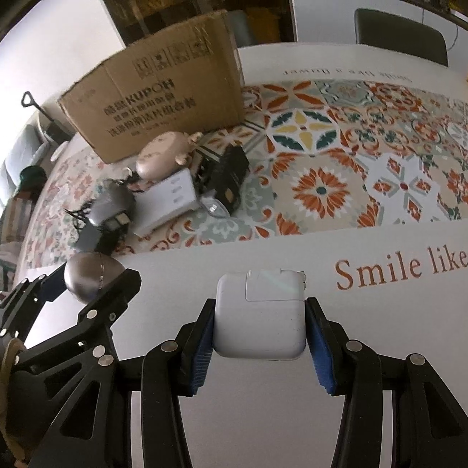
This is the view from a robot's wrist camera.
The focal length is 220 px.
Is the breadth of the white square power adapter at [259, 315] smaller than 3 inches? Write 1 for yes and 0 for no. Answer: 1
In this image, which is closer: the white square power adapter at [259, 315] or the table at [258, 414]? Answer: white square power adapter
